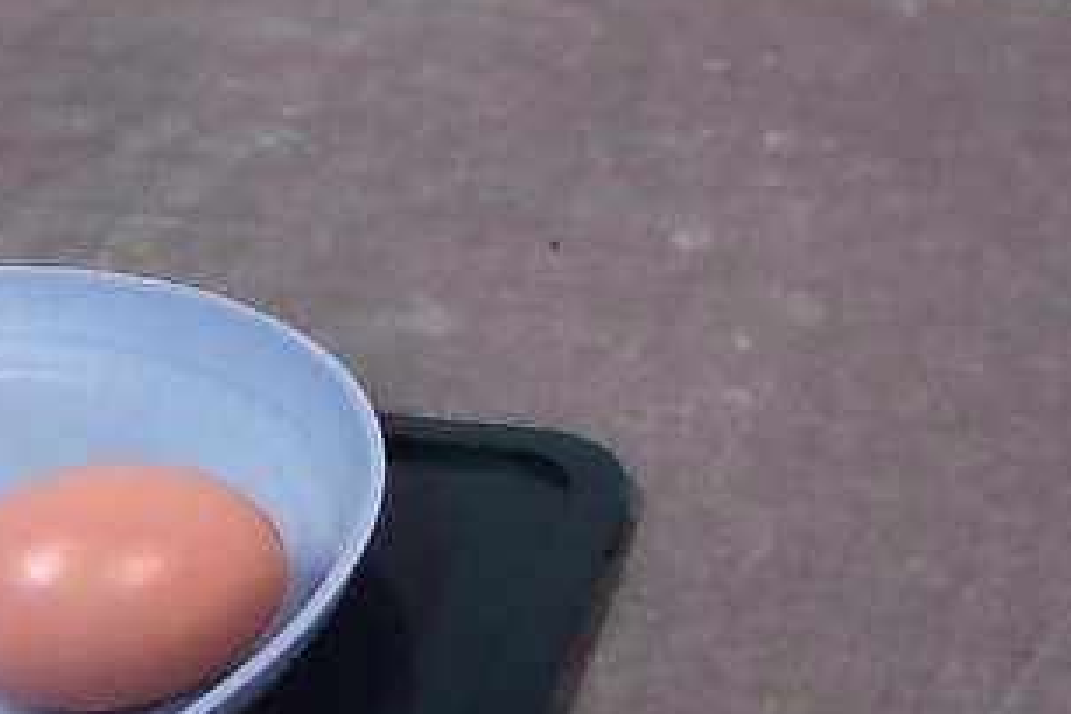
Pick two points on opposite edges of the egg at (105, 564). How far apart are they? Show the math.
True span: about 4.4 cm
Opposite edges: (96, 463), (118, 710)
Span in the image = sqrt((118 - 96)^2 + (710 - 463)^2) = 248 px
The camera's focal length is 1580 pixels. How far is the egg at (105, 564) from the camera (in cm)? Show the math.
Distance = focal length * true span / span in the image = 1580 * 4.4 / 248 = 28.0 cm
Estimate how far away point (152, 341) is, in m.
0.37
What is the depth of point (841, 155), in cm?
52.9
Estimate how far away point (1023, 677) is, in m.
0.31
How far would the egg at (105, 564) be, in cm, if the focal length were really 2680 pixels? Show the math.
Distance = focal length * true span / span in the image = 2680 * 4.4 / 248 = 47.5 cm
